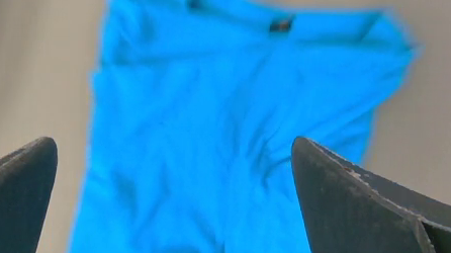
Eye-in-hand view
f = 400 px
How far away is the blue cloth at (190,241) from the hand's fingertips in cm? Number only. 20.8
